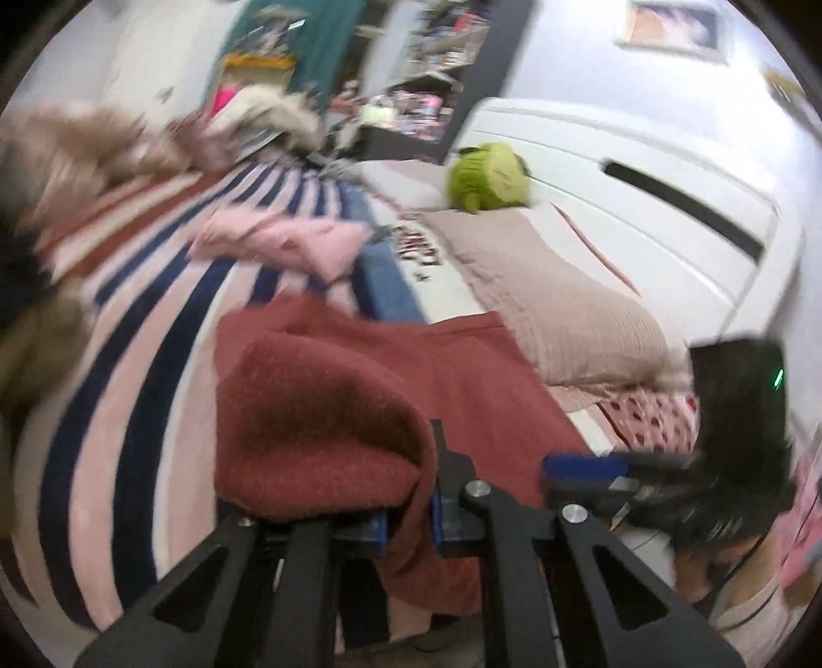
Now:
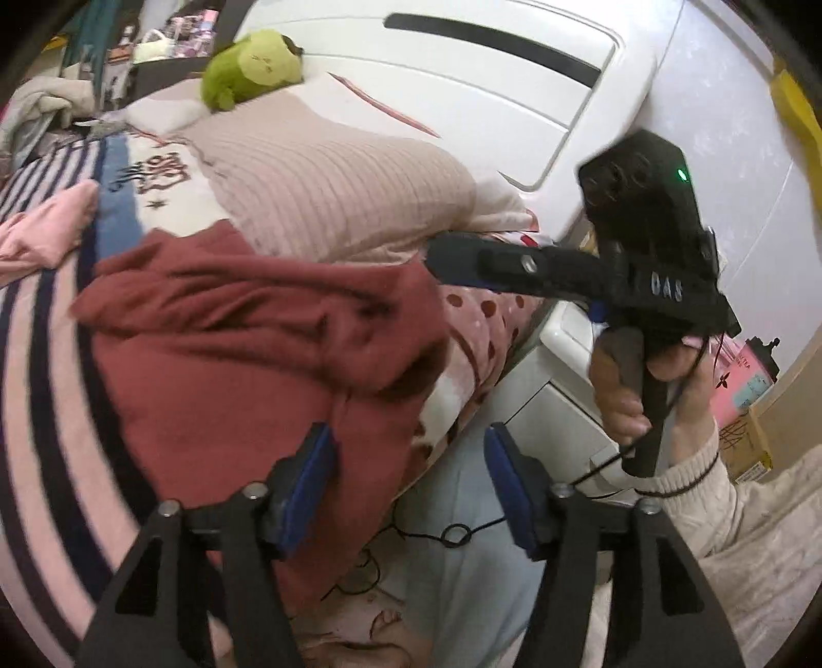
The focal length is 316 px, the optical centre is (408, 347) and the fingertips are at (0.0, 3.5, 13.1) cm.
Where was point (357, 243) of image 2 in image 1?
[589, 377]
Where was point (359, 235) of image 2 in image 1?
[592, 371]
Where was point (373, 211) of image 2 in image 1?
[603, 355]
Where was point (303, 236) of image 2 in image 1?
[557, 358]
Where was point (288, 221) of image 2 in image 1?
[549, 344]
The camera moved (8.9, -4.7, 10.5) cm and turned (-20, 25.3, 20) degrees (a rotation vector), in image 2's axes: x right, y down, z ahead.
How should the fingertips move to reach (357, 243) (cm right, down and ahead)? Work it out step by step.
In image 1: (589, 377)
Lens distortion: too large to triangulate
Depth ≈ 29.5 cm
Right of the camera ≈ -4.9 cm
Down from the camera ≈ -10.2 cm
Offset = (right, down, depth) - fingertips = (-4.9, -10.2, 29.5) - (0.0, 3.5, 13.1) = (-4.9, -13.7, 16.4) cm
Is that point where the fingertips would close? no
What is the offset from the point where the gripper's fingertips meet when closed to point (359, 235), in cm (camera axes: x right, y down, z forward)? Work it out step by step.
In image 1: (592, 371)
Lens distortion: too large to triangulate
Depth ≈ 29.2 cm
Right of the camera ≈ -4.7 cm
Down from the camera ≈ -10.9 cm
Offset = (right, down, depth) - fingertips = (-4.7, -10.9, 29.2) - (0.0, 3.5, 13.1) = (-4.7, -14.4, 16.1) cm
Is that point where the fingertips would close? no
